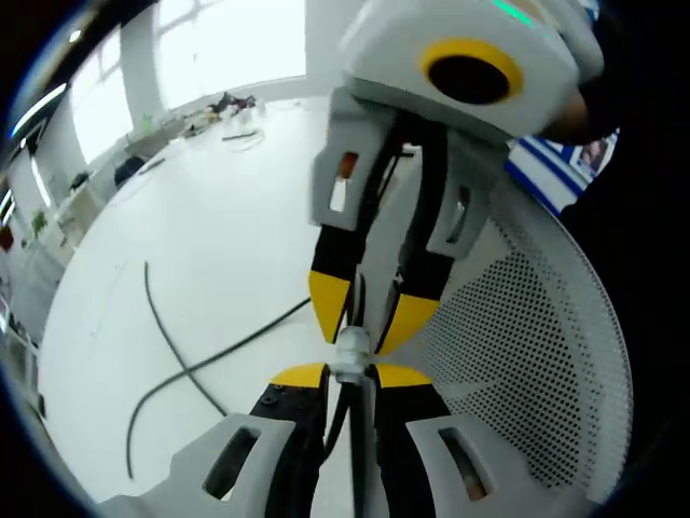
So how far is the spot at pixel (370,189) from the gland at (350,350)? Answer in a sentence.
The distance is about 7.9 cm.
So how far is the spot at pixel (195,107) from the spot at pixel (286,164)? Answer in a sentence.
The distance is about 204.7 cm.
So how far is the spot at pixel (260,262) from the spot at pixel (235,166)? Answer in a sentence.
The distance is about 44.2 cm.
So how far is the spot at pixel (355,344) from the spot at pixel (439,384)? Answer in a sentence.
The distance is about 19.1 cm.
The gland at (350,350) is how far from the camera? Tell me briefly.
Depth: 11.2 cm.
Is the spot at pixel (370,189) in excess of 6 cm from the lens?
yes
